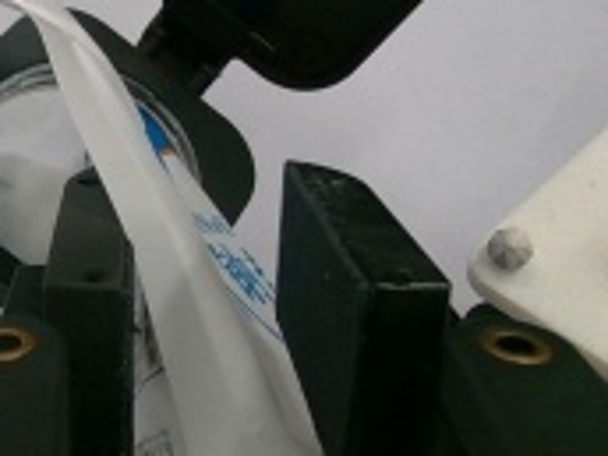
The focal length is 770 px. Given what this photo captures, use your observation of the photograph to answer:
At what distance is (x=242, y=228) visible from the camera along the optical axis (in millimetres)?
290

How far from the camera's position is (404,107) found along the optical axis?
14.30 inches

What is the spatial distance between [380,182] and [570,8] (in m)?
0.20

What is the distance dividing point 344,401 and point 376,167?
0.843 ft

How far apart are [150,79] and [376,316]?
129mm

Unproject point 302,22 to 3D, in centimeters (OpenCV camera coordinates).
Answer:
(-0.1, -5.0, 19.0)

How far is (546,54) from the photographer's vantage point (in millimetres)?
434

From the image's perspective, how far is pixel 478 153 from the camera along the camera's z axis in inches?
14.80

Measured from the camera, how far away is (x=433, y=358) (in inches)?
3.33

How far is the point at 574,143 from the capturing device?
41.4cm

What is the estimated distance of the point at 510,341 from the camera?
84 mm

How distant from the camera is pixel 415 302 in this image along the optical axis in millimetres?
84

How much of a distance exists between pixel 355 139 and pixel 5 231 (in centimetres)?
20.4

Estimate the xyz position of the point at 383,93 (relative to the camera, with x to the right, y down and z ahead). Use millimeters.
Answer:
(34, -61, 360)

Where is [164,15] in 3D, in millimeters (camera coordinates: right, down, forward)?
(-37, -56, 198)

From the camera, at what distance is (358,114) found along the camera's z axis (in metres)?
0.35

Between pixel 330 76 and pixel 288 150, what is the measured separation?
12.2cm
